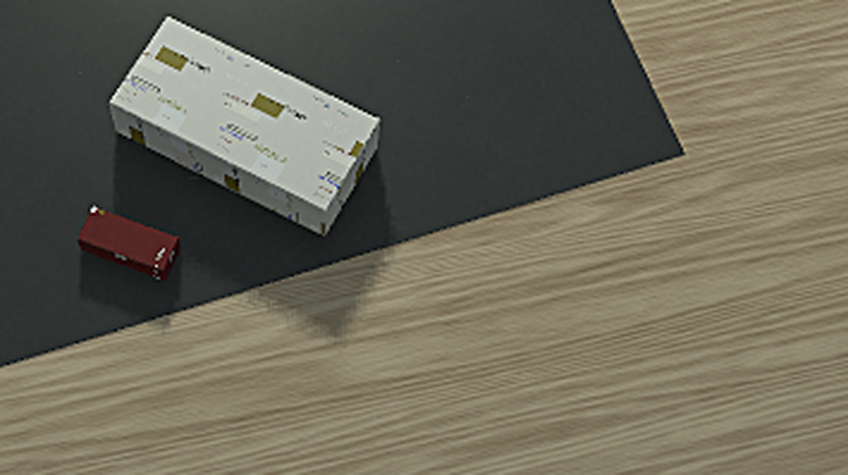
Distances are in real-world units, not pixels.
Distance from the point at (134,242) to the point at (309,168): 12.0 cm
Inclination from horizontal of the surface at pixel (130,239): 0 deg
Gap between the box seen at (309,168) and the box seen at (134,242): 5.2 cm
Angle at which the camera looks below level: 66 deg
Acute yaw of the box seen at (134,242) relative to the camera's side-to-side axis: 20 deg
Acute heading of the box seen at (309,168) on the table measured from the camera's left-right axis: 27 deg
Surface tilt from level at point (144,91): 0 deg
